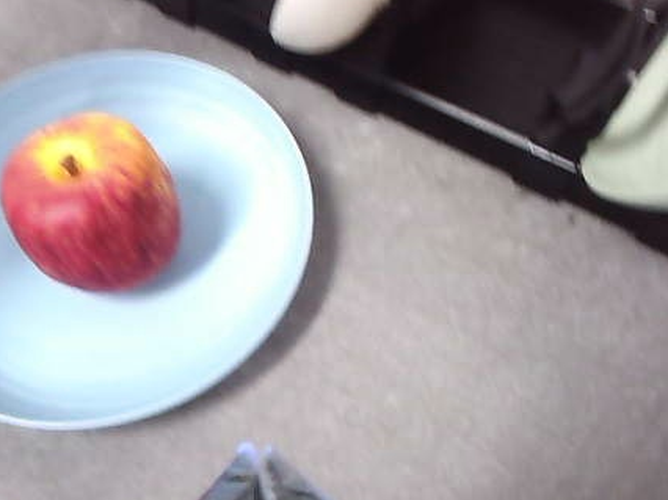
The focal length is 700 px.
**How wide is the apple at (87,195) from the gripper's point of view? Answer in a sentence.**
The breadth of the apple at (87,195) is about 0.068 meters.

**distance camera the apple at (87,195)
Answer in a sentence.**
Relative to the camera, the apple at (87,195) sits at a depth of 0.270 meters.

